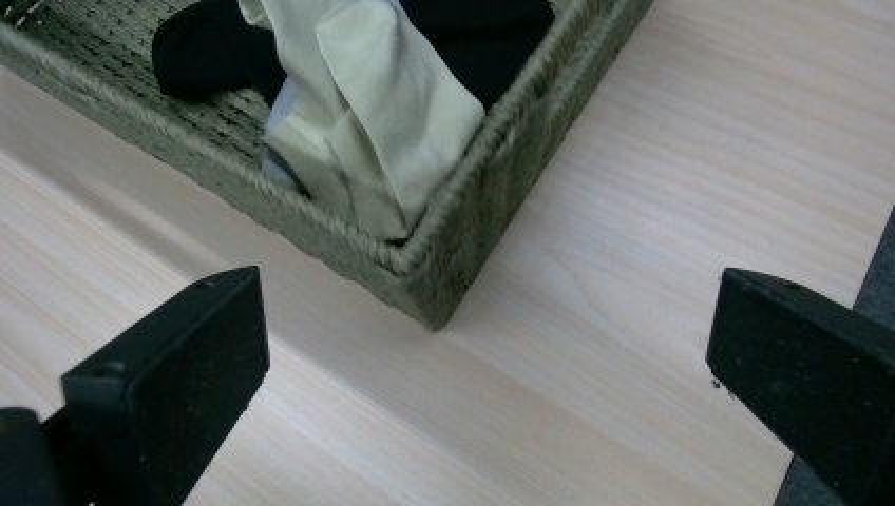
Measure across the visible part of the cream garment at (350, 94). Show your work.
Actual size ≈ 10.6 cm
Endpoints: (280, 152), (422, 36)
Size in the image = sqrt((422 - 280)^2 + (152 - 36)^2) = 183 px
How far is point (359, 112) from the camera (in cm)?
22.5
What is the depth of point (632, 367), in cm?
22.8
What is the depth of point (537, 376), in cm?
23.1
